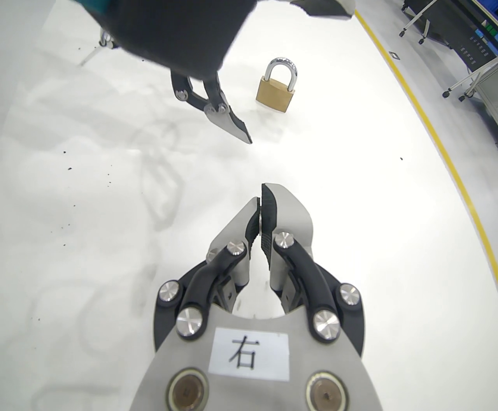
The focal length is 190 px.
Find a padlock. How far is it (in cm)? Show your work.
Pixel: (276, 91)
Edge pixels: (268, 107), (288, 59)
Apparent size = √((288 - 268)² + (107 - 59)²) = 52 px
True size ≈ 6.0 cm
Distance = focal length · true size / apparent size = 190 · 6.0 / 52 = 21.9 cm
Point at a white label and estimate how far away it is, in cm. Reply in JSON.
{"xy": [249, 353], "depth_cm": 4.9}
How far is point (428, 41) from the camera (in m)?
2.30
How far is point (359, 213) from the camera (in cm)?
21.7
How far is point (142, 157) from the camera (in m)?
0.19
